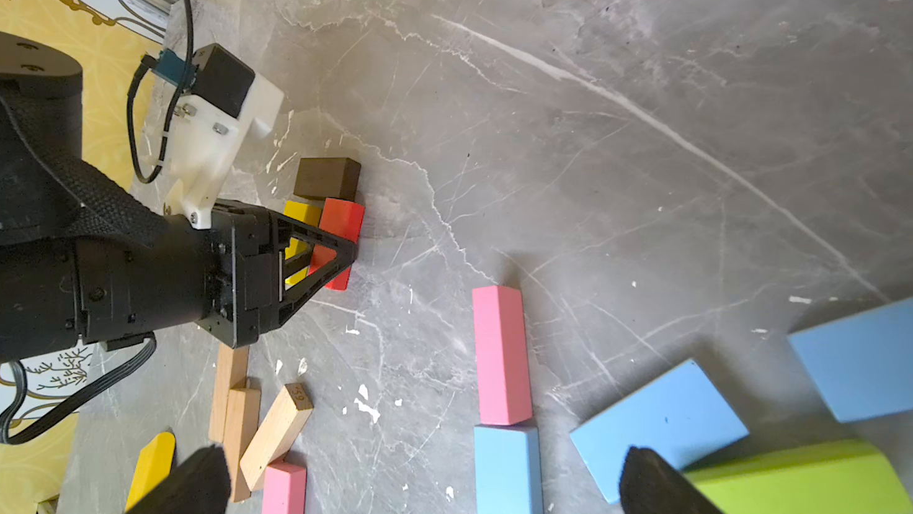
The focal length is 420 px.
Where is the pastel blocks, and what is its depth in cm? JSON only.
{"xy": [657, 424], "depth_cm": 16.8}
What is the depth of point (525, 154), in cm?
24.3
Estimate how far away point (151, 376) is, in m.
0.462
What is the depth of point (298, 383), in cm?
31.7
